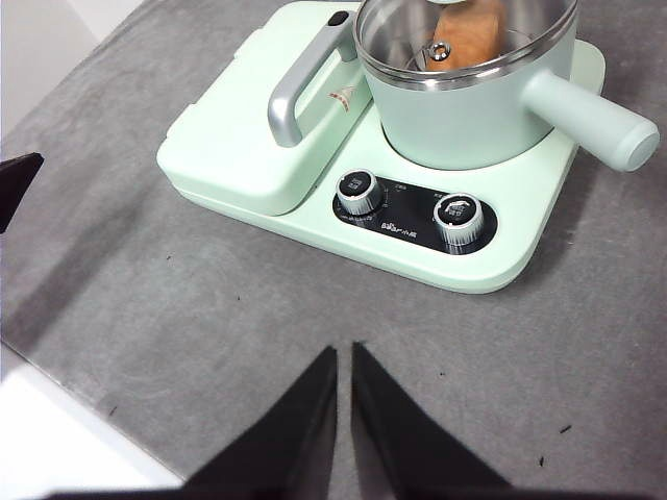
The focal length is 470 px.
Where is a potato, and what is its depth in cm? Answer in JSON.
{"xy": [470, 32], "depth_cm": 33.2}
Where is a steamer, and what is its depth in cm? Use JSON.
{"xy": [470, 114], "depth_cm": 32.0}
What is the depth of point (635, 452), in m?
0.28
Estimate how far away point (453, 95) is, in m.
0.31
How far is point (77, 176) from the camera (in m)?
0.64
